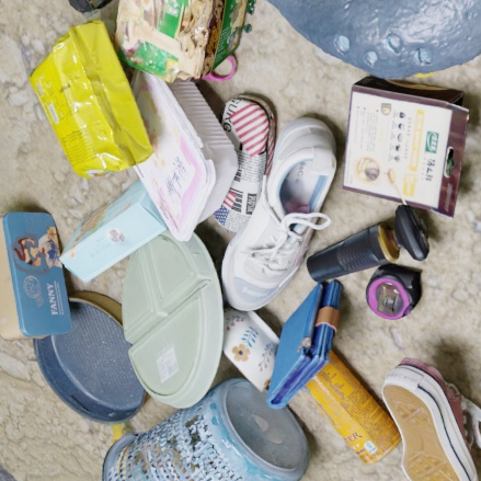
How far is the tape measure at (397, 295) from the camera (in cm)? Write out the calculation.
Edge pixels: (365, 291), (422, 291)
Physical size ≈ 6.1 cm
Apparent size = 422 - 365 = 57 px
Focal length ≈ 1010 px
Depth = focal length × physical size / apparent size = 1010 × 6.1 / 57 = 108.1 cm
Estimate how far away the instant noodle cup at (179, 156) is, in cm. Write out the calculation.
Edge pixels: (136, 72), (213, 213)
Physical size ≈ 18.0 cm
Apparent size = √((213 - 136)² + (213 - 72)²) = 161 px
Depth = focal length × physical size / apparent size = 1010 × 18.0 / 161 = 112.9 cm
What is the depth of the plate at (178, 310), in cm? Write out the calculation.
Edge pixels: (171, 237), (171, 407)
Physical size ≈ 20.7 cm
Apparent size = 407 - 237 = 170 px
Depth = focal length × physical size / apparent size = 1010 × 20.7 / 170 = 123.0 cm
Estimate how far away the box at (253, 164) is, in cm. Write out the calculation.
Edge pixels: (246, 93), (235, 235)
Physical size ≈ 16.1 cm
Apparent size = √((246 - 235)² + (235 - 93)²) = 142 px
Depth = focal length × physical size / apparent size = 1010 × 16.1 / 142 = 114.5 cm
